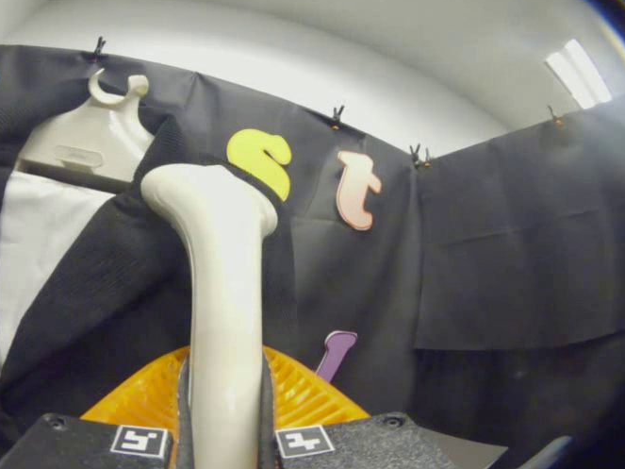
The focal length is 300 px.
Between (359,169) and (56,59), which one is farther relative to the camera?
(359,169)

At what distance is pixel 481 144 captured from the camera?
3.158 ft

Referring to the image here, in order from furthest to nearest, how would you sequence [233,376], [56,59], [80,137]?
[56,59]
[80,137]
[233,376]

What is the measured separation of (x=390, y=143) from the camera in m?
1.34

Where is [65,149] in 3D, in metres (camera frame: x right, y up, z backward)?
(-0.202, 0.084, -0.183)

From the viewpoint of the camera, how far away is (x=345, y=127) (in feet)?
3.54

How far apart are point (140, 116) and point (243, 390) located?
0.28m

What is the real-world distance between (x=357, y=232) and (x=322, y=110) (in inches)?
23.88

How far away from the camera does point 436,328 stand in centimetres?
92.9

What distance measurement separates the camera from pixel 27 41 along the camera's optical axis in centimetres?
76.0

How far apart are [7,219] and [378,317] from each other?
3.216ft

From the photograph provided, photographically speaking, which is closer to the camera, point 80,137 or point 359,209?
point 80,137

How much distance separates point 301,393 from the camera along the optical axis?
3.71 inches

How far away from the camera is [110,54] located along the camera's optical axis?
61.1 centimetres

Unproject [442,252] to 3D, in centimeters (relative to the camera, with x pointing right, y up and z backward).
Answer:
(47.8, -7.5, -102.4)

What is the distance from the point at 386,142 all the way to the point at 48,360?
143.8 centimetres

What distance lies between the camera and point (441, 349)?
0.88m
